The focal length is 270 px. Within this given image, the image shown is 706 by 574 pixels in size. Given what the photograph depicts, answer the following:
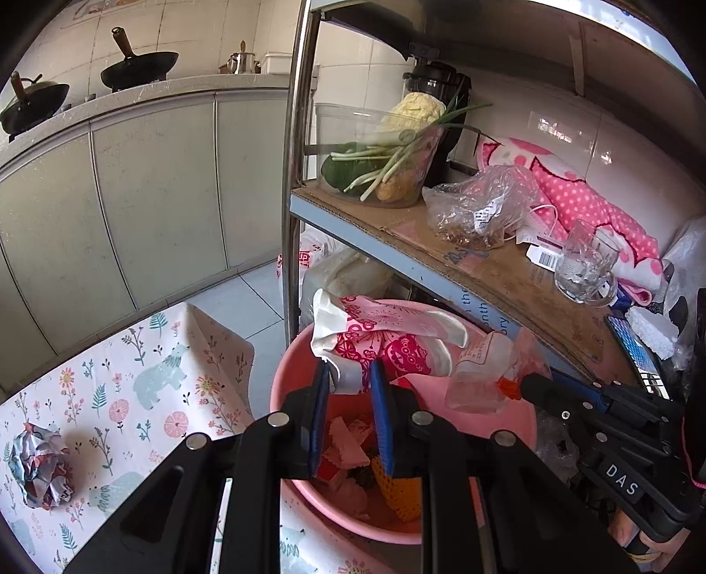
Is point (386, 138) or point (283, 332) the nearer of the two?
point (386, 138)

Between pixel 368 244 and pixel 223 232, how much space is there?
27.98 inches

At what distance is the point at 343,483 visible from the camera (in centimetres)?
27.4

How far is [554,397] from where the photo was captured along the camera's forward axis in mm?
112

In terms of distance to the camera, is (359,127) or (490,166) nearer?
(490,166)

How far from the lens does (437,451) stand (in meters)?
0.063

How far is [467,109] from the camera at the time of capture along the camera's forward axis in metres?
0.307

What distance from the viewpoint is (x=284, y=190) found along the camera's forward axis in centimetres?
46.2

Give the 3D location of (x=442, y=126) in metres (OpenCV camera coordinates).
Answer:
(0.143, -0.273, 0.346)

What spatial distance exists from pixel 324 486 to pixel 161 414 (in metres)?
0.211

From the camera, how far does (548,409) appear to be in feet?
0.377

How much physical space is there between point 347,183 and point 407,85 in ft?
0.998

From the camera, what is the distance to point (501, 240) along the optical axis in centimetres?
33.3

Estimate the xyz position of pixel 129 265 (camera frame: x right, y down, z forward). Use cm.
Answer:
(-70.7, -11.1, 65.0)

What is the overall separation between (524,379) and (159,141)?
2.966 feet

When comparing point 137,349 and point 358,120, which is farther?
point 358,120

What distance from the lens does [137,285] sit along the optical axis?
701 millimetres

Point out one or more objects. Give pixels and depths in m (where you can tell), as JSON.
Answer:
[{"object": "pink basin", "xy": [521, 419], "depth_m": 0.189}, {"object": "pink-and-white paper wrapper", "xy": [379, 335], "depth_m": 0.123}, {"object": "floral tablecloth table", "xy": [132, 397], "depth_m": 0.157}, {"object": "crumpled paper ball", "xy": [39, 463]}]
